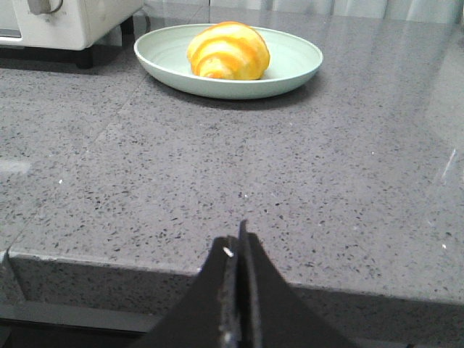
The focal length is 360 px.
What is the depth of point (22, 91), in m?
0.324
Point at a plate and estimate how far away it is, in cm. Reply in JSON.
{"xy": [160, 50], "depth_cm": 40.2}
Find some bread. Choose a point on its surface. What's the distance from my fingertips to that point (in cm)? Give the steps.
Where the fingertips would meet: at (238, 263), depth ≈ 11.7 cm
Bread: at (229, 51), depth ≈ 32.4 cm
Ahead = object depth − fingertip depth = 32.4 − 11.7 = 20.7 cm
Right of the fingertips ≈ -0.3 cm
Down from the fingertips ≈ -13.5 cm
Total distance = √(ahead² + right² + down²) = √(20.7² + (-0.3)² + (-13.5)²) = 24.7 cm
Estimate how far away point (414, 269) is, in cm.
18.1
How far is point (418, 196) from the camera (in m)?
0.230
